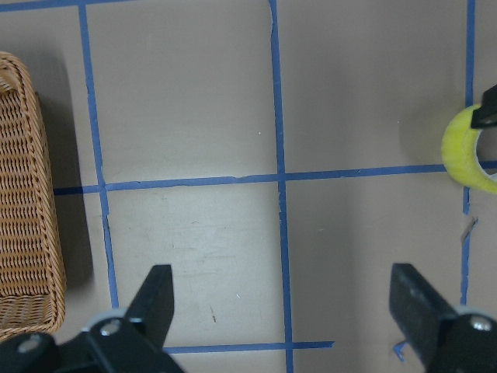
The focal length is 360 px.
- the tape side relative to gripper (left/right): Right
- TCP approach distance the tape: 11.2 inches
